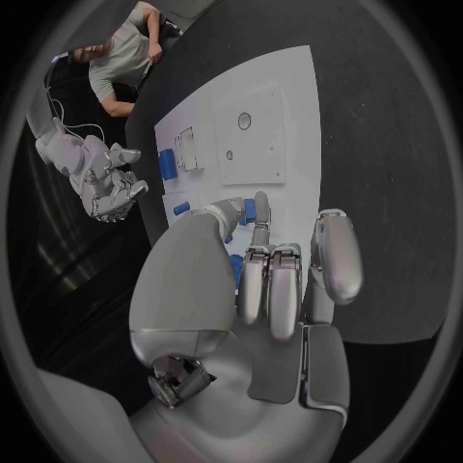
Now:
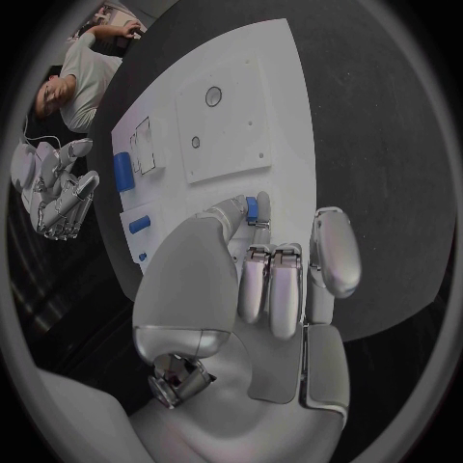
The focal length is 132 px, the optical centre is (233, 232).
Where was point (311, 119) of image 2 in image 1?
[320, 148]
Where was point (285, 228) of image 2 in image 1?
[291, 231]
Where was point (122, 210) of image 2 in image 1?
[163, 193]
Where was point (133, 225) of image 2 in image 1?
[177, 209]
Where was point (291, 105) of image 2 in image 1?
[305, 135]
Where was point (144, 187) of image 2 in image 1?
[185, 179]
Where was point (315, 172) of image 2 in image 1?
[320, 192]
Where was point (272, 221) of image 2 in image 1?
[282, 224]
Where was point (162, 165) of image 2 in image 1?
[202, 166]
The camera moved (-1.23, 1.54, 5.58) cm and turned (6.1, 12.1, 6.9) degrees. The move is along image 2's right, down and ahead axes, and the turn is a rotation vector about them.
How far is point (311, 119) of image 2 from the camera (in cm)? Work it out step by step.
Same point in image 1: (320, 148)
Lens distortion: too large to triangulate
Depth ≈ 10.6 cm
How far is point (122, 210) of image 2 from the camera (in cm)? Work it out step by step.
Same point in image 1: (163, 193)
Lens distortion: too large to triangulate
Depth ≈ 25.5 cm
